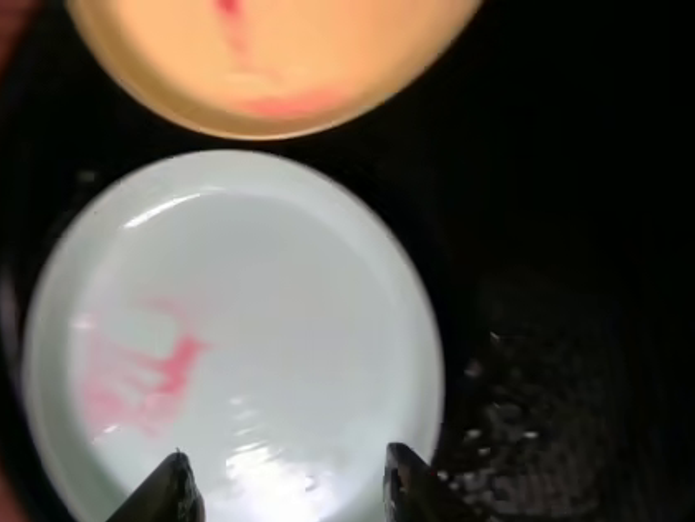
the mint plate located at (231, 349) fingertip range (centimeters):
14.4
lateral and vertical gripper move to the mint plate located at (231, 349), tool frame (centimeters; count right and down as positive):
[-2.0, 4.9]
